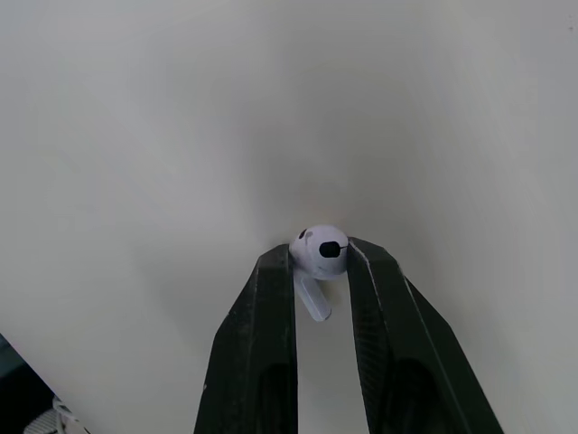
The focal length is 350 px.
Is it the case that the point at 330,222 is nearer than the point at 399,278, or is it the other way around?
the point at 399,278

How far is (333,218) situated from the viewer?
0.330 feet

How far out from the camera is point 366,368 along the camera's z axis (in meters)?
0.072

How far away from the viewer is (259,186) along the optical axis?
98 mm

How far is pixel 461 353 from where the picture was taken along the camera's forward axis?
0.061 m

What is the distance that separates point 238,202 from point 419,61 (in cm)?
5.9

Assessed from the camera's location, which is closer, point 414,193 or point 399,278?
point 399,278

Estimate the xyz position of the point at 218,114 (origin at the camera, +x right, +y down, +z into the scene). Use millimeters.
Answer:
(-19, -27, 92)

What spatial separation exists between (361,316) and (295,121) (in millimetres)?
51

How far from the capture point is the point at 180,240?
0.339ft

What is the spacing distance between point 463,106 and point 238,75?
57mm

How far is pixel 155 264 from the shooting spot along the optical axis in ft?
0.347

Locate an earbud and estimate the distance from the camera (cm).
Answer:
[319,251], 8.9 cm

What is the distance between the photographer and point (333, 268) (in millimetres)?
90

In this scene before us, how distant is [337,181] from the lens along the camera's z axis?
9.7 cm

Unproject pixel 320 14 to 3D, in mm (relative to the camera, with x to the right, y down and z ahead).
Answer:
(7, -48, 82)

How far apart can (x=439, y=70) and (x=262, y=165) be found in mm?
50
